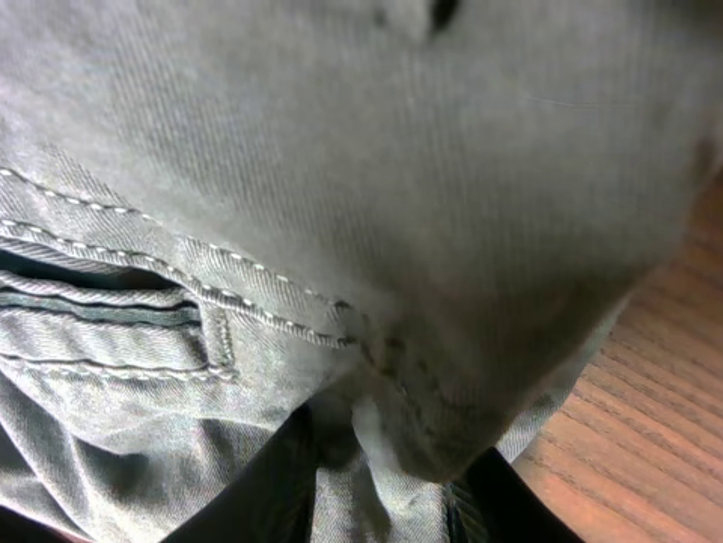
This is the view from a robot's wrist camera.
Operator: You're looking through the wrist camera. How would you move to aim straight at the grey cloth near [389, 178] in millimetres? Answer in a sentence.
Robot: Translate 2 mm right and 52 mm up.
